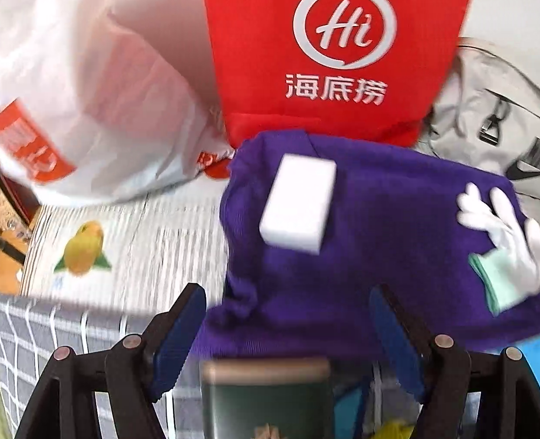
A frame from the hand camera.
Q1. Estimate the distance from the camera to the purple towel @ (379, 229).
A1. Around 24.4 centimeters

Q2. Tell me how far it is between the spot at pixel (395, 96) and the purple towel @ (379, 229).
A2. Around 13.5 centimeters

Q3. How far back from the lens is the spot at pixel (365, 282)?
A3. Around 21.7 centimeters

